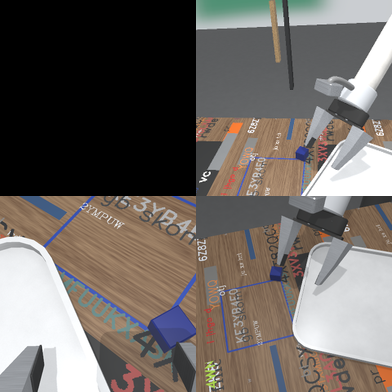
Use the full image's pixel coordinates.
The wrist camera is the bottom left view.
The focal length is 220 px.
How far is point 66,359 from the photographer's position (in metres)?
0.179

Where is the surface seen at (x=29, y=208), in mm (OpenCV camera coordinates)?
(-77, -96, 250)

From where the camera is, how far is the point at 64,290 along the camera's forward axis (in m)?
0.193

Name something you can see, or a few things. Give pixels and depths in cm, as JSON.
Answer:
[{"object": "block", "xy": [171, 328], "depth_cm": 16.1}]

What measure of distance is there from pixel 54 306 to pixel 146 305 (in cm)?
8.1

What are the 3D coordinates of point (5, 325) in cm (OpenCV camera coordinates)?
(-8.1, 2.7, 19.5)

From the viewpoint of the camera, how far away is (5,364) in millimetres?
182

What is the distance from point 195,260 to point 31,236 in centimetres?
16.4

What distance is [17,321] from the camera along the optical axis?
7.69 inches

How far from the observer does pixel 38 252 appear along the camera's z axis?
216 mm

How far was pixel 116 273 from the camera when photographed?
0.685 ft

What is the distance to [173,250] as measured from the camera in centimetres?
21.3

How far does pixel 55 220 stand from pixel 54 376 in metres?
0.157

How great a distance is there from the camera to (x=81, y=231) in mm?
231

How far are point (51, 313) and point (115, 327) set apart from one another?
0.186ft
